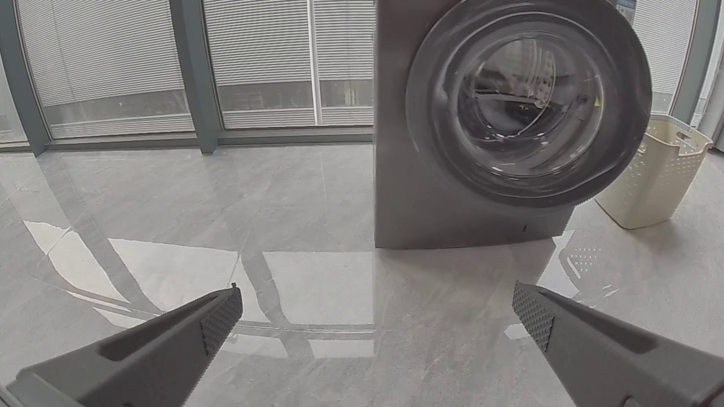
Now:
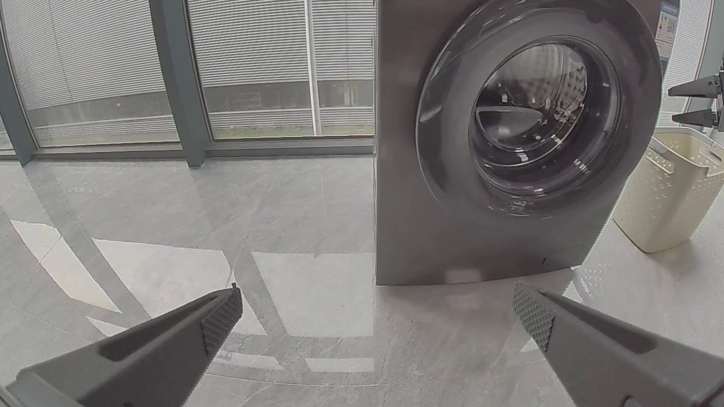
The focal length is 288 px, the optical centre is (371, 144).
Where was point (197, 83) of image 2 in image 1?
[211, 76]
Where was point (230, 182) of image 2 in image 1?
[241, 166]
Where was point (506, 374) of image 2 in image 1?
[491, 327]
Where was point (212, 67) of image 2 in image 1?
[218, 63]
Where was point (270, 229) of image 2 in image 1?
[279, 205]
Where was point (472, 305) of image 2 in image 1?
[461, 268]
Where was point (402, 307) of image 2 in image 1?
[398, 268]
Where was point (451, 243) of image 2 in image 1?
[440, 207]
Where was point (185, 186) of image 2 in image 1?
[198, 170]
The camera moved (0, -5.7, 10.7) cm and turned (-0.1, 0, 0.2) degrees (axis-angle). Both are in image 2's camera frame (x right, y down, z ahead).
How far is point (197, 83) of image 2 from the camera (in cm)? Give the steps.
Match in image 1: (211, 76)
Lens distortion: too large to triangulate
Estimated depth ~ 113.9 cm
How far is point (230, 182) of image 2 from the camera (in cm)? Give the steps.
Match in image 1: (241, 166)
Lens distortion: too large to triangulate
Estimated depth ~ 108.2 cm
